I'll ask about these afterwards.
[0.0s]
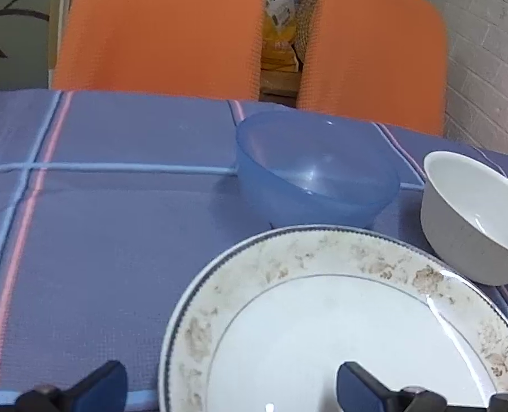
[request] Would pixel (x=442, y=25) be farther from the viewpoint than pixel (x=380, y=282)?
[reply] Yep.
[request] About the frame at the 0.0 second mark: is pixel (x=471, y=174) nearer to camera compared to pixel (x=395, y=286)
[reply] Nope.
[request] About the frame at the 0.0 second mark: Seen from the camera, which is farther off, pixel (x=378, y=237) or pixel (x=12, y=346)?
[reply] pixel (x=378, y=237)
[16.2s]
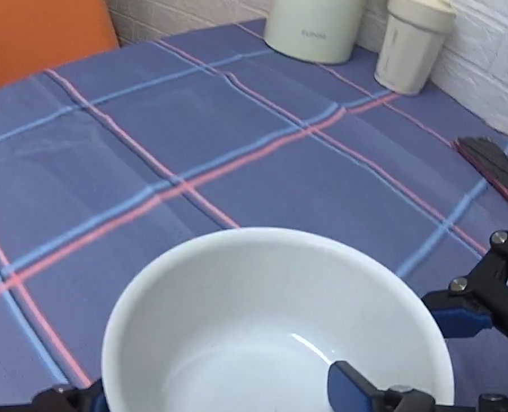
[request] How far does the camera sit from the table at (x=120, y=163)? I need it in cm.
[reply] 33.4
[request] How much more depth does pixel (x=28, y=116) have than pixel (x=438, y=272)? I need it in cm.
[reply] 7.8
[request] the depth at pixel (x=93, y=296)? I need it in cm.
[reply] 23.8
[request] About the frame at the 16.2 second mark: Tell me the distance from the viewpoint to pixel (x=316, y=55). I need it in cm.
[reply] 54.4
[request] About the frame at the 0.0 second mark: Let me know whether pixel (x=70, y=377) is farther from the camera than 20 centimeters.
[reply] Nope.
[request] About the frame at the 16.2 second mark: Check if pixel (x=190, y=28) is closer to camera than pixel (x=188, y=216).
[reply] Nope.
